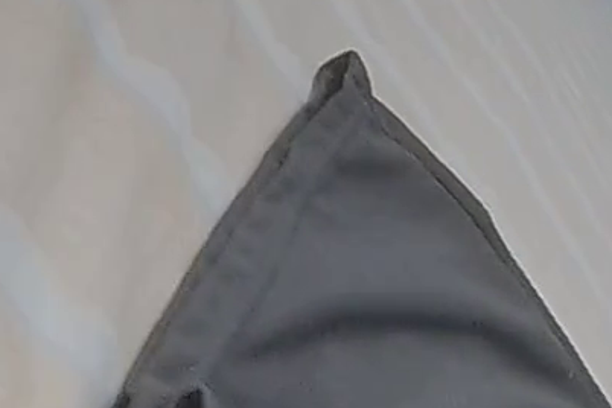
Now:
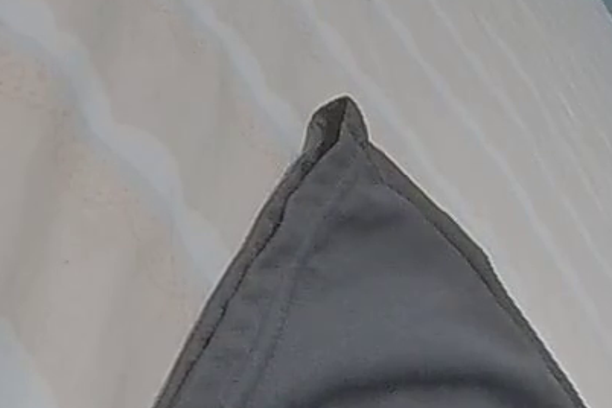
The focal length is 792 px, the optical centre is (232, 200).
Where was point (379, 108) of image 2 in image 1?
[383, 66]
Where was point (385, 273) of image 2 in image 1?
[388, 218]
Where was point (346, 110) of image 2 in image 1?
[350, 63]
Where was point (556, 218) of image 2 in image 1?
[559, 190]
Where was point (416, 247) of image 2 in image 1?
[418, 197]
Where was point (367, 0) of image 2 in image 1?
out of view
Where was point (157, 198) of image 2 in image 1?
[166, 126]
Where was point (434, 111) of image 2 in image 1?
[438, 77]
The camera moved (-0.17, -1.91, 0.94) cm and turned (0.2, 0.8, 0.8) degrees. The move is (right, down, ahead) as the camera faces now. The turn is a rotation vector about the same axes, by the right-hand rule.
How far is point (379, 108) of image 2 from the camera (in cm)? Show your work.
Match in image 1: (383, 66)
Lens distortion: small
Corrected for the turn = (383, 66) rotated by (-0.2, -0.8, -0.8) degrees = (370, 67)
Parallax in y = 67 - 108 = -41 px
Pixels from centre = 67 - 200 = -133 px
Depth = (focal length × move down - pixels from centre × move ahead) / parallax = (792 × (-1.91) - (-133) × 0.94) / (-41) = (-1512.72 - (-125.02)) / (-41) = -1387.7 / (-41) = 33.8 cm
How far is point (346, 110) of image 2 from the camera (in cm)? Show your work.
Match in image 1: (350, 63)
Lens distortion: small
Corrected for the turn = (350, 63) rotated by (-0.2, -0.8, -0.8) degrees = (337, 65)
Parallax in y = 65 - 110 = -45 px
Pixels from centre = 65 - 200 = -135 px
Depth = (focal length × move down - pixels from centre × move ahead) / parallax = (792 × (-1.91) - (-135) × 0.94) / (-45) = (-1512.72 - (-126.9)) / (-45) = -1385.82 / (-45) = 30.8 cm
